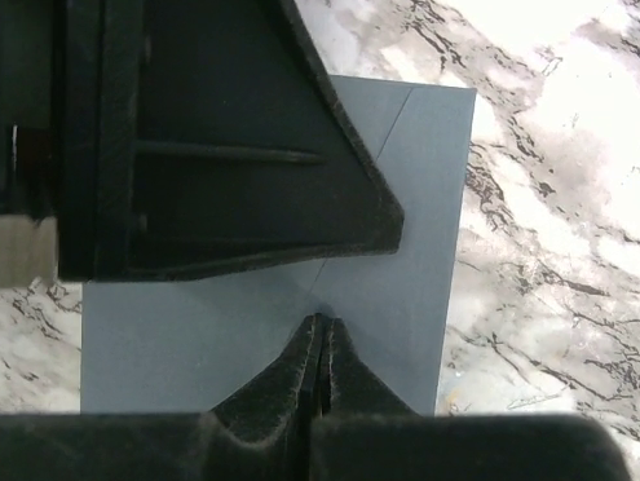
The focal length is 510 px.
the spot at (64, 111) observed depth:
7.7 centimeters.
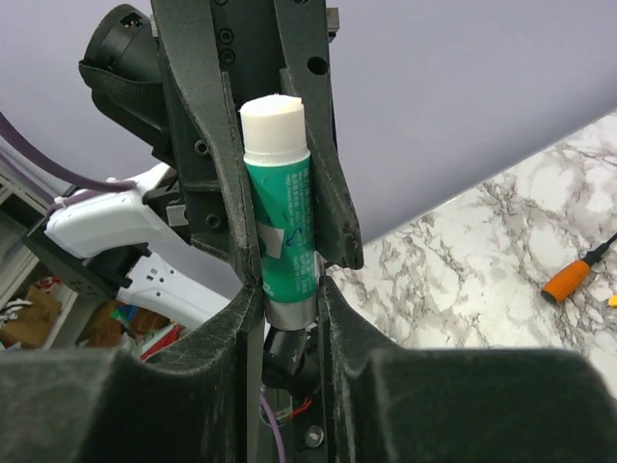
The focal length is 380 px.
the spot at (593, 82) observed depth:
65.2 centimeters.
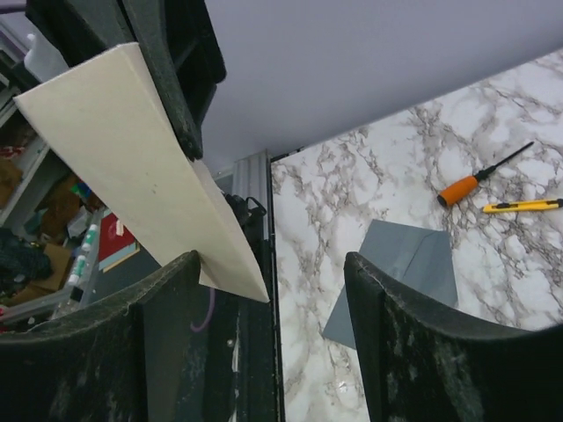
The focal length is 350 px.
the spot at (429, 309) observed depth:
8.2 centimeters.
